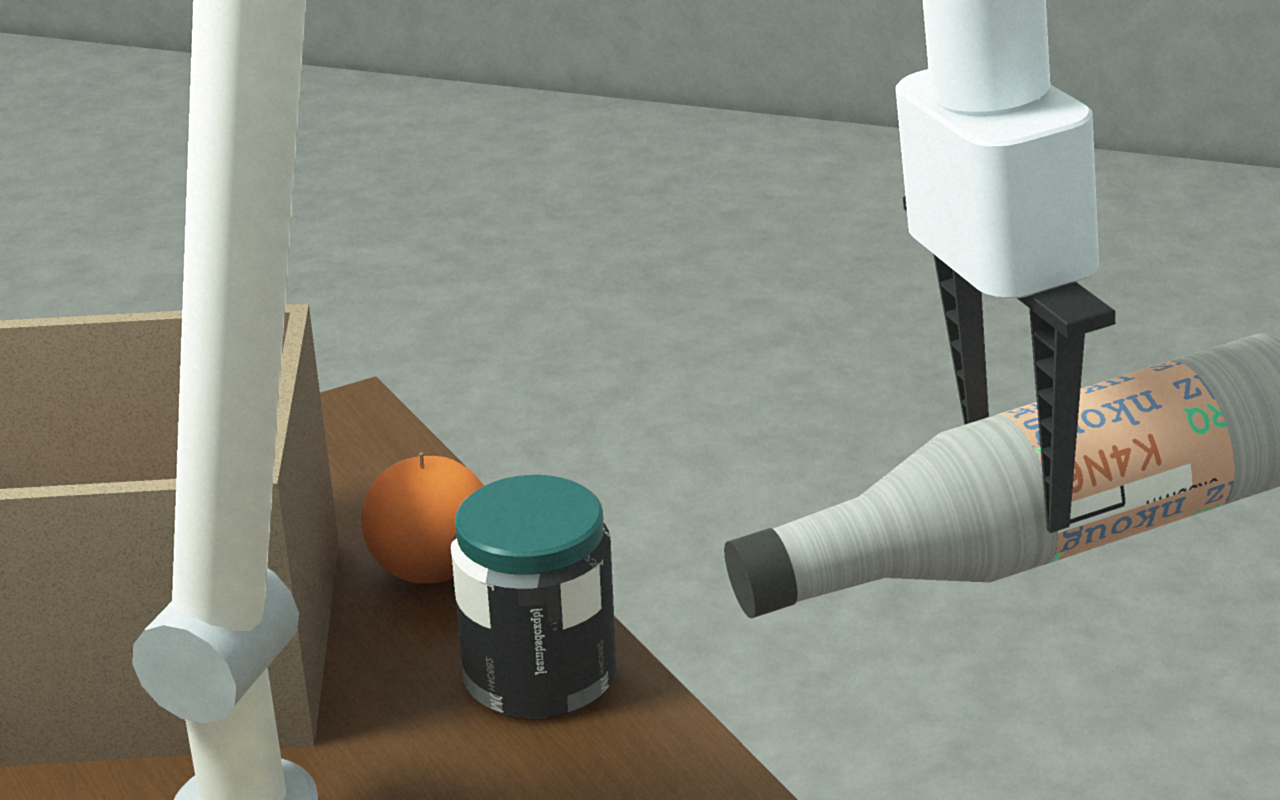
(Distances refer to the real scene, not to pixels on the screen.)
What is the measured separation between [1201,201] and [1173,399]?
3.18 meters

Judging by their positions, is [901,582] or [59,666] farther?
[901,582]

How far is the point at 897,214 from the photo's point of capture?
381.0 cm

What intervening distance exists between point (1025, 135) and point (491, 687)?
55.3 cm

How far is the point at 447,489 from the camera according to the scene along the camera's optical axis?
121.3cm

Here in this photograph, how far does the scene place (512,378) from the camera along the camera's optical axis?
10.860 ft

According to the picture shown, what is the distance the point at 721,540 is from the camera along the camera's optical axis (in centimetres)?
288.4

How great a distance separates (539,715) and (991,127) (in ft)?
1.78

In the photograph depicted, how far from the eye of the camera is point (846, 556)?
0.75 meters

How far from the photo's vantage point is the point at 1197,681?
8.446ft

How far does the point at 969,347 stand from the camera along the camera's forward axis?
0.79m

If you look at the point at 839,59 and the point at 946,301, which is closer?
the point at 946,301

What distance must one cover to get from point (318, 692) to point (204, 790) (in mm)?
147

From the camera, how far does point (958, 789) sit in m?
2.41

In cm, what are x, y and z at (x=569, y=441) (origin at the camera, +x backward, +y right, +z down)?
(-313.2, -10.8, 6.4)

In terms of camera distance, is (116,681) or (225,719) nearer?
(225,719)

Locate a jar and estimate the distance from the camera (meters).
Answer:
(534,596), 1.083 meters

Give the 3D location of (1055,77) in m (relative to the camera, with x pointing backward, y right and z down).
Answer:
(-4.007, 0.815, -0.632)
